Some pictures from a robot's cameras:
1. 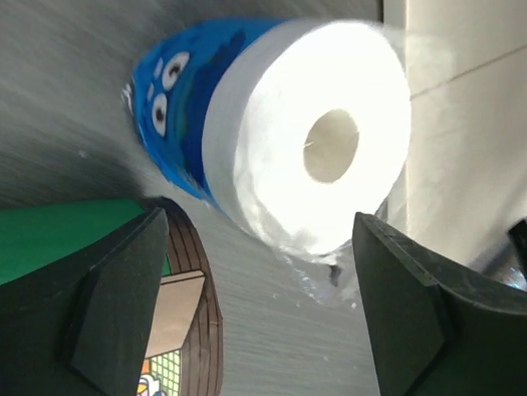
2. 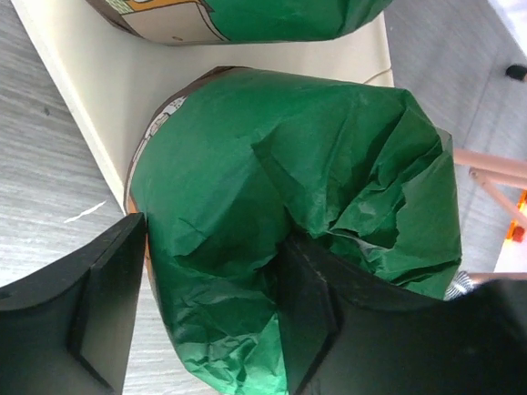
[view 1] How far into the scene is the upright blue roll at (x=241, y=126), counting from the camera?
175 millimeters.
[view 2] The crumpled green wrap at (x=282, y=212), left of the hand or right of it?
Right.
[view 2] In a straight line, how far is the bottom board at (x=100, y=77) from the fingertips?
95 millimeters.
